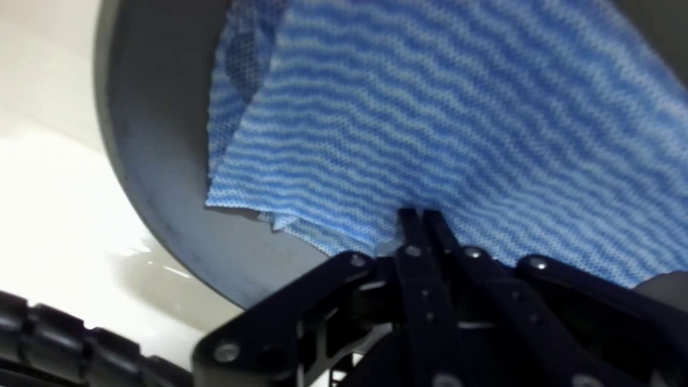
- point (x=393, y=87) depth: 132 mm
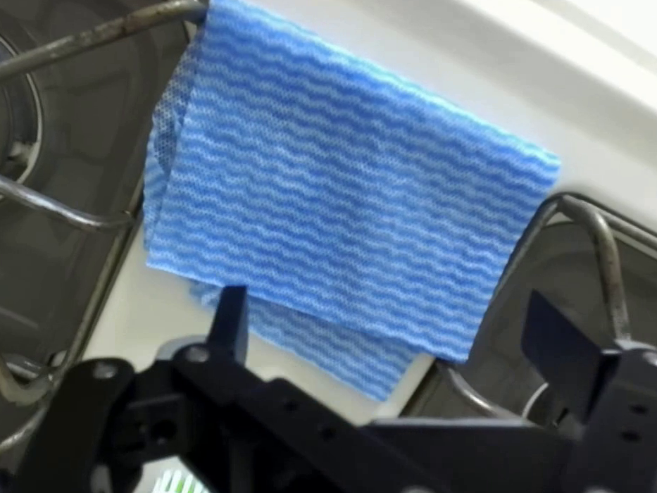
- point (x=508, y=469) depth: 87 mm
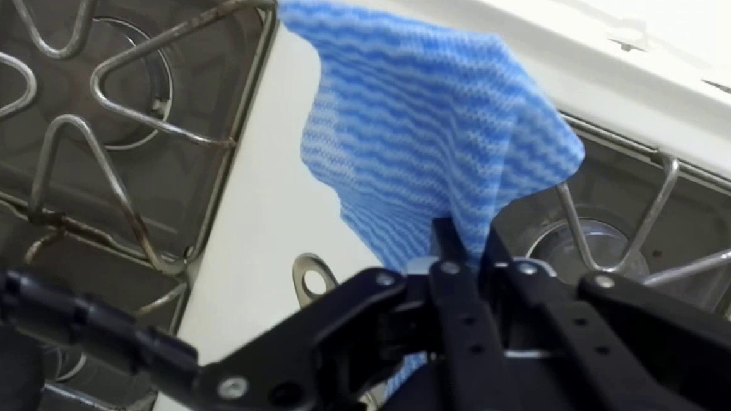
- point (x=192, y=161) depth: 365 mm
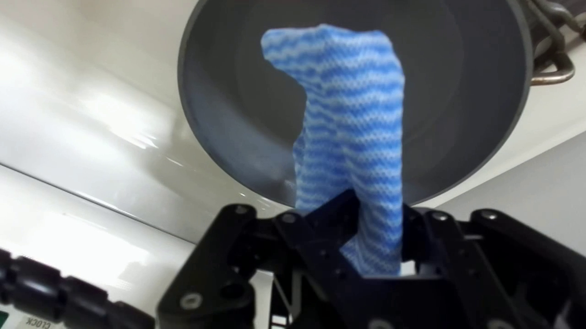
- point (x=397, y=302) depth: 77 mm
